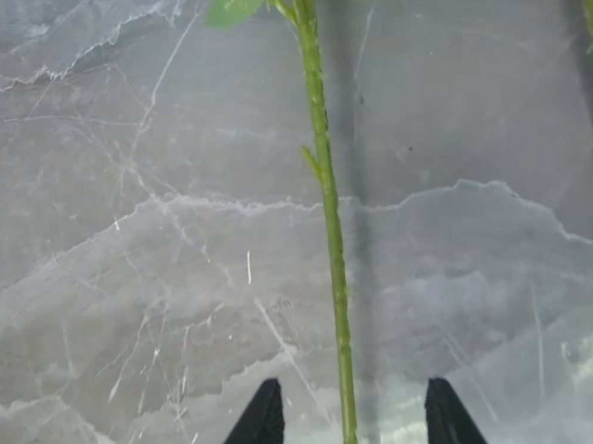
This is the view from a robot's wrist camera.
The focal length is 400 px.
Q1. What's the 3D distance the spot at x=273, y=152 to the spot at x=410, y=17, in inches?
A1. 2.8

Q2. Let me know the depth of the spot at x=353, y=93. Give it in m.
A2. 0.144

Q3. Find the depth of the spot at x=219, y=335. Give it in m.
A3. 0.175

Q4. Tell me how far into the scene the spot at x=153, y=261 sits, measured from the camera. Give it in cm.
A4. 18.8

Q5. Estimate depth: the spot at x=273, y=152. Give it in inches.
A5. 6.3

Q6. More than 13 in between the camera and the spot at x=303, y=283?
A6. No

